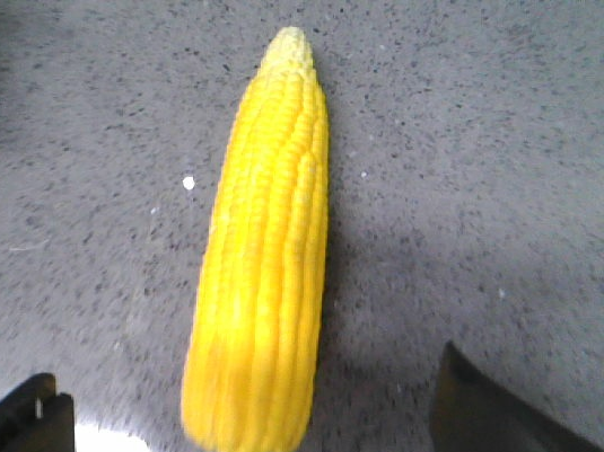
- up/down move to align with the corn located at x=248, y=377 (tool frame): down by 4.3 cm
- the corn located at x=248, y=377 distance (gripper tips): 9.0 cm
